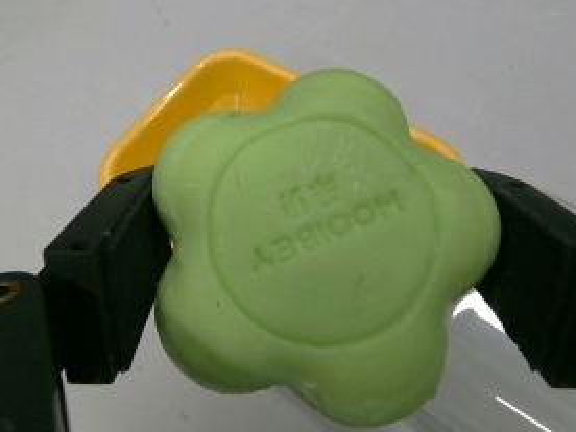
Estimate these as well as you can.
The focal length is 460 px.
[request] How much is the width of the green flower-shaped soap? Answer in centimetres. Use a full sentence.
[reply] From the image, the width of the green flower-shaped soap is estimated at 5.5 centimetres.
